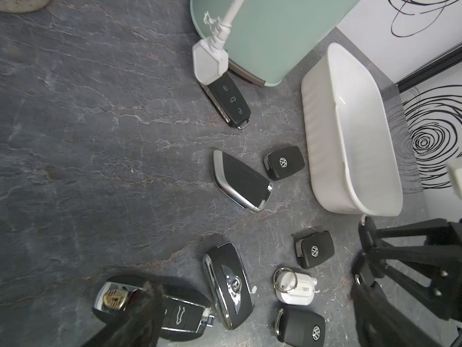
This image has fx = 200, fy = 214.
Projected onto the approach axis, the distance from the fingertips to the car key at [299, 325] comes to 2.3 in.
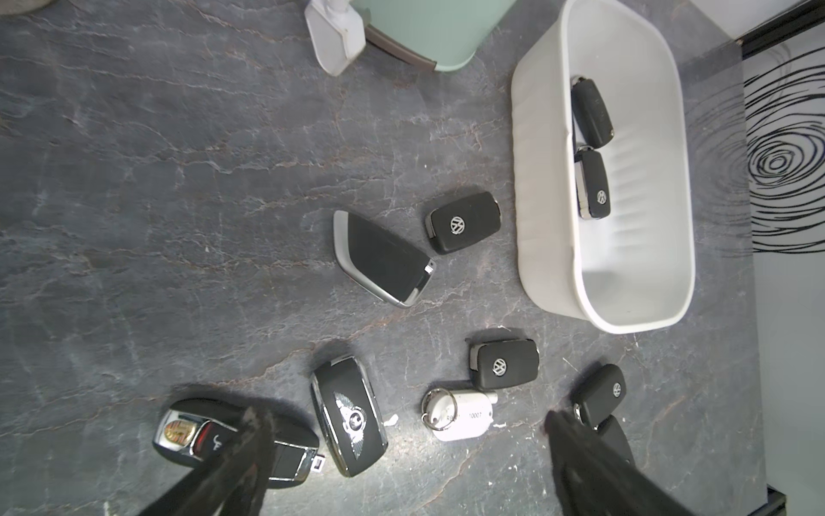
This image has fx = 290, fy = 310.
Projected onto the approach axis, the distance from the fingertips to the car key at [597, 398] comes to 4.8 in.
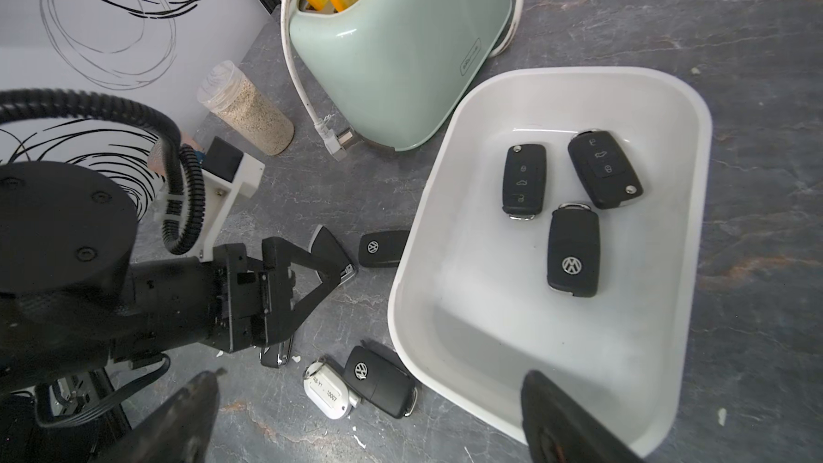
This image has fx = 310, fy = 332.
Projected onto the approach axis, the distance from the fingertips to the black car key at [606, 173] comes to 6.6 in.
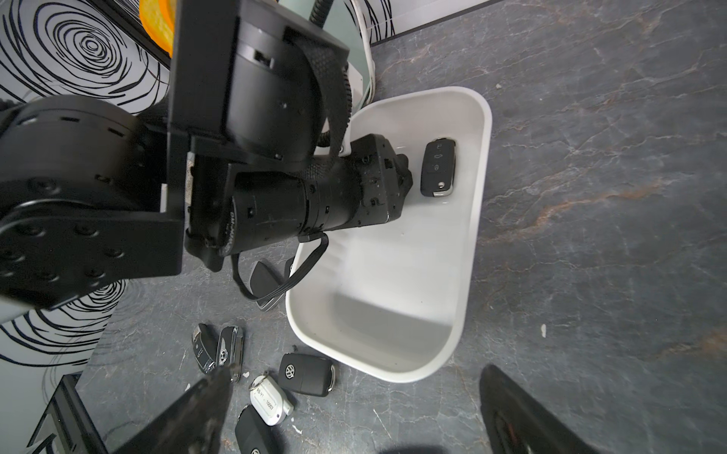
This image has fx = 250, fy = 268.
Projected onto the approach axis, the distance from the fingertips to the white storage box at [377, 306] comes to 5.4 in.
